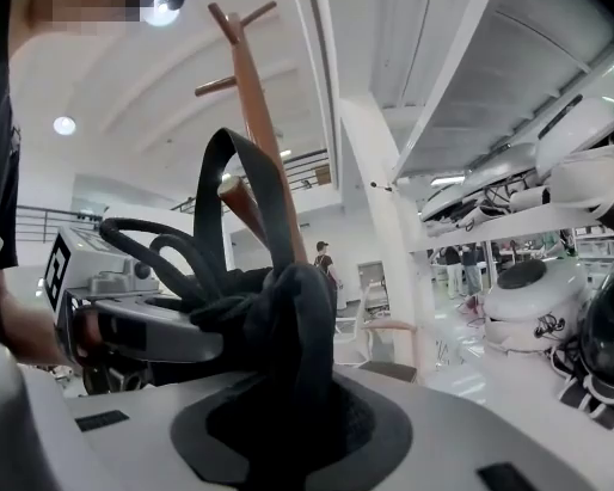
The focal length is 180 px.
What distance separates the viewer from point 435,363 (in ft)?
3.167

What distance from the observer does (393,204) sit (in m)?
1.185

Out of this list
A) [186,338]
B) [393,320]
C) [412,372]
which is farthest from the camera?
[393,320]

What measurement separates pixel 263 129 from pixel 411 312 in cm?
129.0

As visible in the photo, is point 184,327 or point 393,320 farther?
point 393,320

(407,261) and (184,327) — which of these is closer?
(184,327)

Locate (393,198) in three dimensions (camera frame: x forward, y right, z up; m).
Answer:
(1.183, 0.585, 0.325)

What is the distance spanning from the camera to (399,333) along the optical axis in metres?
1.158

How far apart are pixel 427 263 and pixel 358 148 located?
3.192 ft

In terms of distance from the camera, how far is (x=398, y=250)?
1.163 metres

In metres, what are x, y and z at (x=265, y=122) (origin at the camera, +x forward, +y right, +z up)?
(0.217, -0.051, 0.163)

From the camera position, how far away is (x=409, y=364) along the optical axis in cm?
101.2

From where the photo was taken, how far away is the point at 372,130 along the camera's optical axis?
1.296m

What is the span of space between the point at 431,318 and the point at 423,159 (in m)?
0.949

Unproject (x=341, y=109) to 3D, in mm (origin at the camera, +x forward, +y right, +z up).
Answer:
(1489, 318, 1245)

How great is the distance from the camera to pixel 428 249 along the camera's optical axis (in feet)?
2.543

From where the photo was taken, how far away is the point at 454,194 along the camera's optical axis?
0.758 m

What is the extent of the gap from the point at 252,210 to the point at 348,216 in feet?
16.484

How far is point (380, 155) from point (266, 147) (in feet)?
4.276

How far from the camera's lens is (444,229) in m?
0.817

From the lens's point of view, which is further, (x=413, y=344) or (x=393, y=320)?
(x=393, y=320)

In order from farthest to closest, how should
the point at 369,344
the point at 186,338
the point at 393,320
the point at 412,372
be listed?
the point at 369,344 > the point at 393,320 > the point at 412,372 > the point at 186,338

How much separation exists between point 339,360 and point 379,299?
12.057 ft
